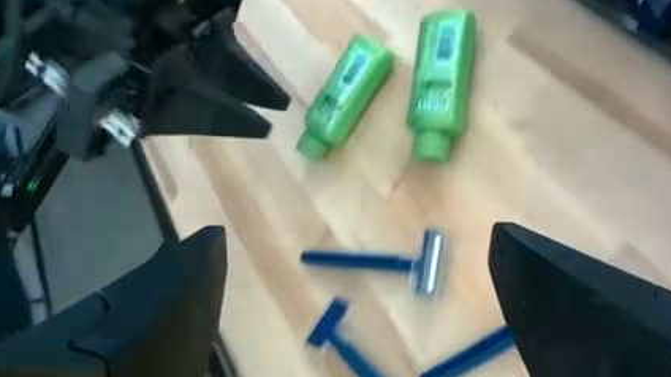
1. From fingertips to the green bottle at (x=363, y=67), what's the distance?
Around 27.5 centimetres to the green bottle at (x=363, y=67).
